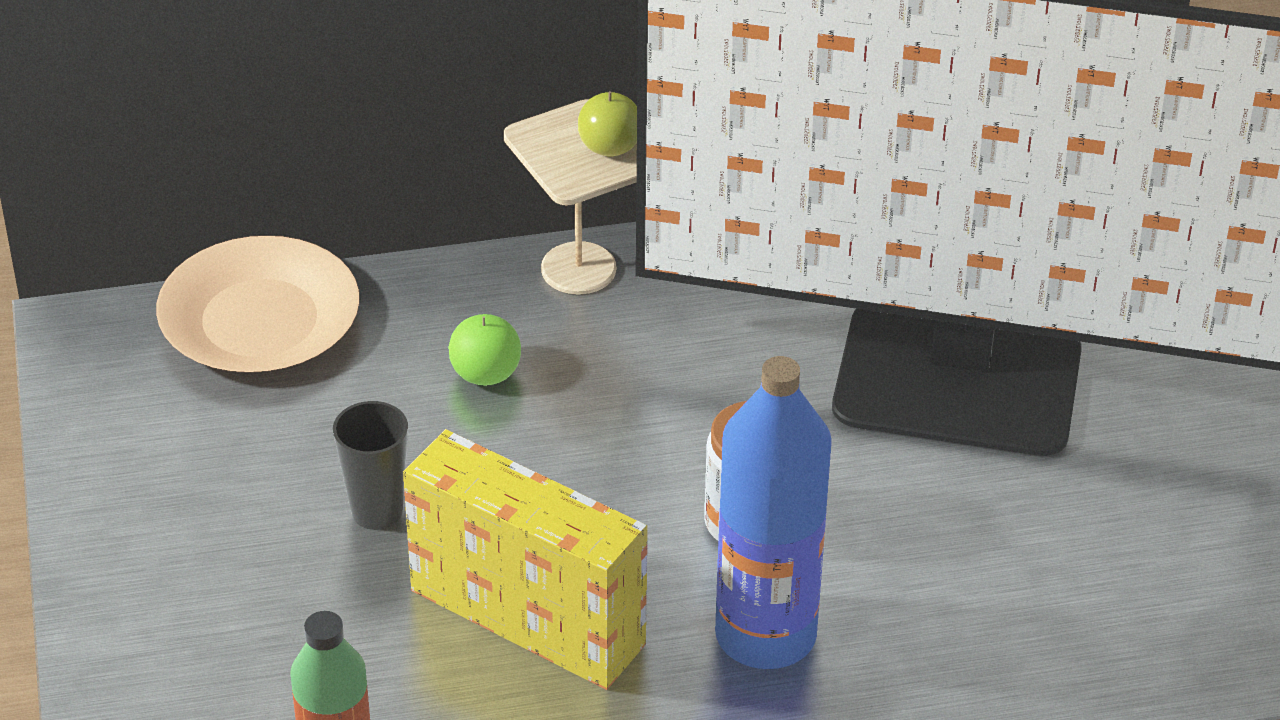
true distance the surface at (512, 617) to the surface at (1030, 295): 0.6 metres
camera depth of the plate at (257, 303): 2.8 metres
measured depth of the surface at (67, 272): 3.1 metres
